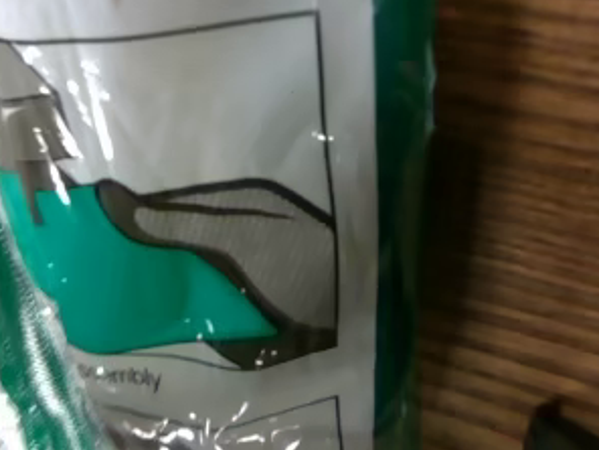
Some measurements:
What's the camera-distance offset of pixel column 462, row 258 beyond pixel column 310, row 193? Measure in centimetres. Answer: 2.3 cm
Calculate the distance from pixel column 575, row 272 to pixel column 462, row 258. Measure in centimetres. Answer: 1.4 cm
How far do you reckon pixel column 310, row 193 is from pixel column 83, row 339? Measure in centimetres. Answer: 3.6 cm
How far back from the lens is pixel column 549, row 157? Measure in centimetres. Answer: 8.0 cm
Compute the depth of pixel column 13, row 15 in camera coordinates. Measure in centimetres. Answer: 6.2 cm
Tell me how far into the scene pixel column 243, row 213 sits, measured from the camera. Measure in centimetres. Answer: 7.0 cm
Depth of pixel column 575, row 272 from the viewer? Measure in centimetres. Answer: 8.8 cm
